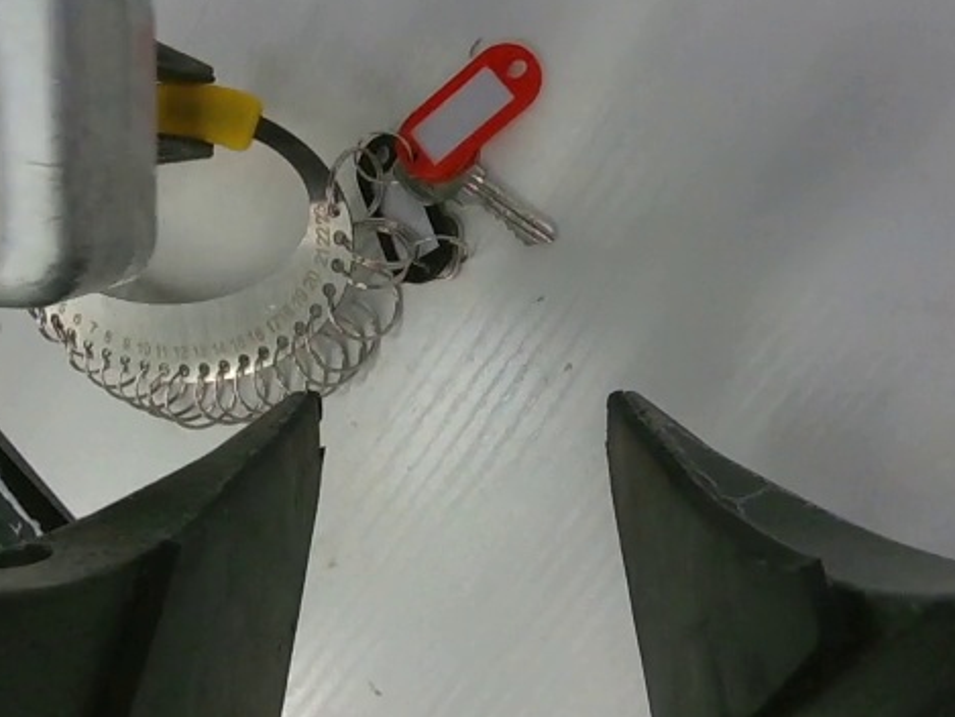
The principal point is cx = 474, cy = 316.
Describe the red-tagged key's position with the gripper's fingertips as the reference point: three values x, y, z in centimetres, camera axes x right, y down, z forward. (-0.7, -7.0, 8.3)
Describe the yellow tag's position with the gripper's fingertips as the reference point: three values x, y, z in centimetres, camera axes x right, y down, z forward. (-7.2, -7.4, 7.6)
